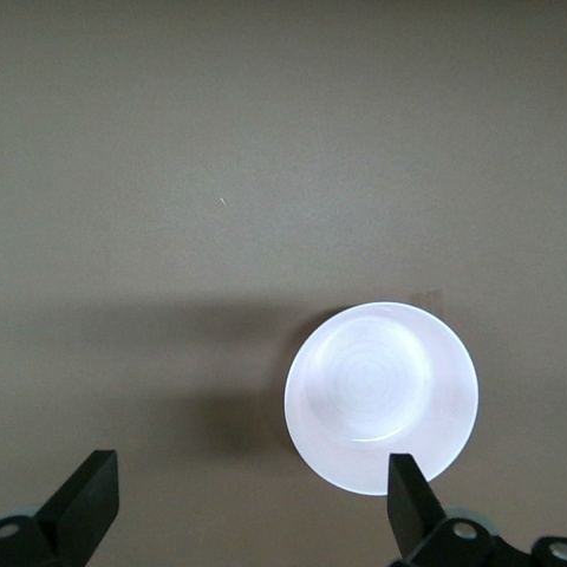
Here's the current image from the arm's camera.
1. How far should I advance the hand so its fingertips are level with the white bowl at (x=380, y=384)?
Roughly 6.2 in.
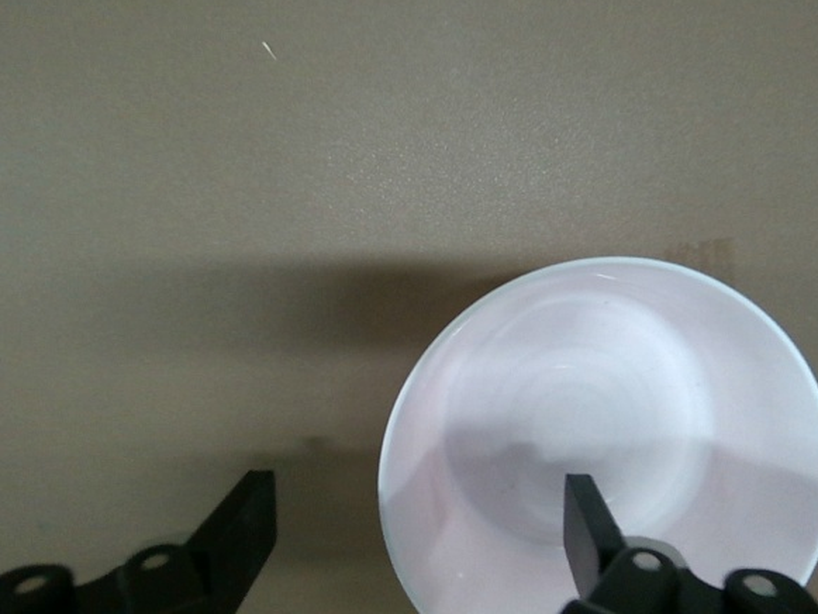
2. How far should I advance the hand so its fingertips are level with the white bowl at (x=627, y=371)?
Roughly 0.8 in.
